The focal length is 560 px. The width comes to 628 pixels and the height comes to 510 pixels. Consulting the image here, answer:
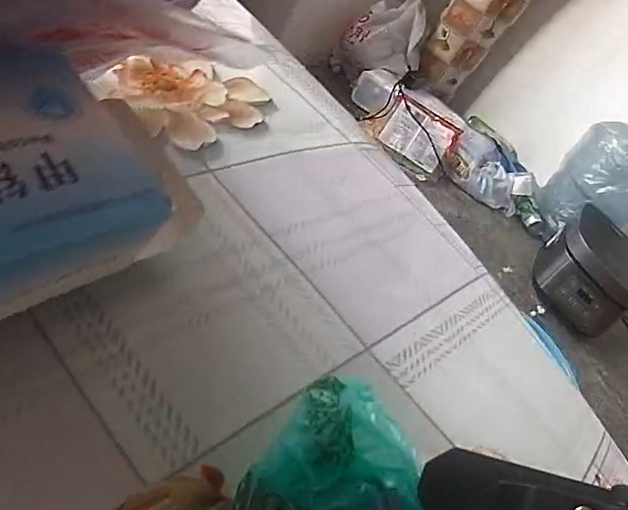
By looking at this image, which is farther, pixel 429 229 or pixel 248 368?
pixel 429 229

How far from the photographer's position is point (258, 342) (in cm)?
20.3

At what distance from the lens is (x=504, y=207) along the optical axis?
4.612ft

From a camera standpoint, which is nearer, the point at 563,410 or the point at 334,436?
the point at 334,436

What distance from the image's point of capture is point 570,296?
1.147 metres

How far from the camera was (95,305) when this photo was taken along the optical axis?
7.24 inches

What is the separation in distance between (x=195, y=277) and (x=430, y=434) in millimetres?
109

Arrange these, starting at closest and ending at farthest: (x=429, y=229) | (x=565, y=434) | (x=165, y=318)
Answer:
(x=165, y=318) → (x=565, y=434) → (x=429, y=229)

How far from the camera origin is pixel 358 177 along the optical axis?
312 millimetres

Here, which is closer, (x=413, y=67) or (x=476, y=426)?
(x=476, y=426)

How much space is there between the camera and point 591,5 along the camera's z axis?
1.375 m

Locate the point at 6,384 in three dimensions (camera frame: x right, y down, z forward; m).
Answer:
(-0.094, 0.035, 0.150)

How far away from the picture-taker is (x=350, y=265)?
0.256m

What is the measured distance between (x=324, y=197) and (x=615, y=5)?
152.1 centimetres

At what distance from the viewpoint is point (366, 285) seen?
0.251 metres

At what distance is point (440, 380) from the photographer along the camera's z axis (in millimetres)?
231

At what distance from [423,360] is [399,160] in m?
1.142

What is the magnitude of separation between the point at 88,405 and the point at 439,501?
10.7 centimetres

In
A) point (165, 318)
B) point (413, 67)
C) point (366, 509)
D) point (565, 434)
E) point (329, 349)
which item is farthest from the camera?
point (413, 67)

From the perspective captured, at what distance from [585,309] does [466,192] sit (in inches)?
17.02

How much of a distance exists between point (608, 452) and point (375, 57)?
1.382 m

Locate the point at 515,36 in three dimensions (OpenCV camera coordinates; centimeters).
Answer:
(59.8, -69.4, 155.8)

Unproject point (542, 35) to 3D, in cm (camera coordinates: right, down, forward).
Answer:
(66.5, -69.0, 149.9)
